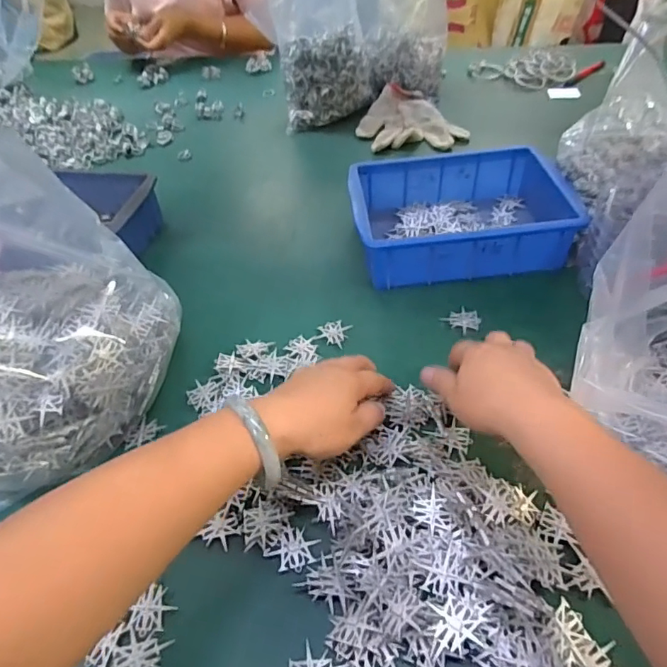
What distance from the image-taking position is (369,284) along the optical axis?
1.891 ft

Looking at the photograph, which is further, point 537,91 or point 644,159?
point 537,91

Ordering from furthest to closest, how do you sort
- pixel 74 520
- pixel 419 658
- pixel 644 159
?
pixel 644 159 > pixel 419 658 > pixel 74 520

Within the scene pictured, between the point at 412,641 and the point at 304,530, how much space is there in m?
0.108

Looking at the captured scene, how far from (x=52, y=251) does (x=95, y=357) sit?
18.8 cm

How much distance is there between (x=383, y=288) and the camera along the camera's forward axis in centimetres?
56.3

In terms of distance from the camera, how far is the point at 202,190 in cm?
75.6

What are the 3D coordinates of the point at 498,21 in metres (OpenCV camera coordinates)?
(0.677, -1.282, 2.029)

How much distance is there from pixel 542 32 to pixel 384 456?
2.130 meters

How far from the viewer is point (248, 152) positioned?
2.705 ft

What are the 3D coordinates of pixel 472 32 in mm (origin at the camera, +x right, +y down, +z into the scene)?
(584, -1262, 2073)

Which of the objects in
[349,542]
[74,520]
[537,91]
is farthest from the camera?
[537,91]

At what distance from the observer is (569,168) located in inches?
22.56

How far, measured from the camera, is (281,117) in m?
0.883

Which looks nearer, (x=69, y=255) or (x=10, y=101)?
(x=69, y=255)

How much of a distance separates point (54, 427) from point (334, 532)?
230mm

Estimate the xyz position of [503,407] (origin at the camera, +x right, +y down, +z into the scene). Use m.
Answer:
(0.114, 0.050, 0.331)

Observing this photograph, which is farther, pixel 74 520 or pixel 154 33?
pixel 154 33

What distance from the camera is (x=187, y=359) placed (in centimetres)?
52.3

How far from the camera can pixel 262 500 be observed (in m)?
0.395

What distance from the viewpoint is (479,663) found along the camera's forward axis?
0.316 metres

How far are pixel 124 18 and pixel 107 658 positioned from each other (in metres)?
1.158

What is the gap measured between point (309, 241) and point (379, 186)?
117mm
